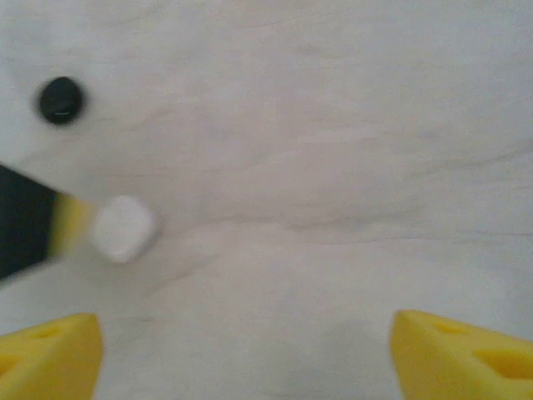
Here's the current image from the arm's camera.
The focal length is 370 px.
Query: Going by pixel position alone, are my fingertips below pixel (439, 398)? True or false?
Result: False.
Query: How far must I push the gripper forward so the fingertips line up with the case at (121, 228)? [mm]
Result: The case at (121, 228): 179 mm.
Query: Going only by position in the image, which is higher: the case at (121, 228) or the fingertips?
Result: The case at (121, 228) is higher in the image.
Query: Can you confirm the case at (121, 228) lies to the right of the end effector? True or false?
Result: false
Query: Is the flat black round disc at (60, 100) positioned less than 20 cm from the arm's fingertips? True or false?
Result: false
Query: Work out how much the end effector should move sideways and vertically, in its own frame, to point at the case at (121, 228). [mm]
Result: Move the gripper 96 mm left and 80 mm down.
